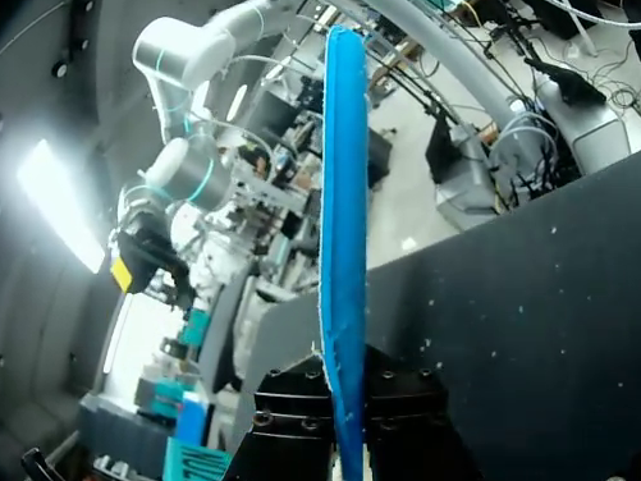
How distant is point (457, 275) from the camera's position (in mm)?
213

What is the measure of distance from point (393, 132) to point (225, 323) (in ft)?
7.266

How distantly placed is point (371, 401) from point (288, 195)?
2.214m

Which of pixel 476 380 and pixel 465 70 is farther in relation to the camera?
pixel 465 70

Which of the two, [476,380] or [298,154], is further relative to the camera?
[298,154]

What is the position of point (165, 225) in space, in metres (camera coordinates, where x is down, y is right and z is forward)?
(-0.026, -0.256, 0.393)

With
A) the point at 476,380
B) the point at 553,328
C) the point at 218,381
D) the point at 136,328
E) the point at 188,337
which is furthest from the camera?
the point at 136,328

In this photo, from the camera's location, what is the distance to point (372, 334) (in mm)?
277

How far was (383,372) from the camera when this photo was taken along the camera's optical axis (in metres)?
0.082

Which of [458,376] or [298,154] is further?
[298,154]

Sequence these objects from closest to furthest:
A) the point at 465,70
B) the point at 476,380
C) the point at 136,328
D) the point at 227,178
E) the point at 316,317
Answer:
the point at 476,380 → the point at 316,317 → the point at 227,178 → the point at 465,70 → the point at 136,328

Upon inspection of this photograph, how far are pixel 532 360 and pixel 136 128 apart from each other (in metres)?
4.036

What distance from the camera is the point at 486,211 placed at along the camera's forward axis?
2.849 ft

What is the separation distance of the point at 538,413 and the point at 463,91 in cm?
214.3

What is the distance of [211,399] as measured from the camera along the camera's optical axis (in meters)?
1.095

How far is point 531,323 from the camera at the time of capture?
0.432ft

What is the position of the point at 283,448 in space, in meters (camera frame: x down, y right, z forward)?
(0.056, -0.012, 0.058)

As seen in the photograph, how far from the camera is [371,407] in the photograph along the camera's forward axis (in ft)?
0.226

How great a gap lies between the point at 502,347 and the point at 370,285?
19.4 cm

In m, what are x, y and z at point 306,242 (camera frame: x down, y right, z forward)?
(0.017, -0.124, 2.385)

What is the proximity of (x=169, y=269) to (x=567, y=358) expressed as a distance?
45.1 centimetres

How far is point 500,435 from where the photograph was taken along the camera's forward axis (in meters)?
0.108

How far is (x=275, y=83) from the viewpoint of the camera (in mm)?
4703
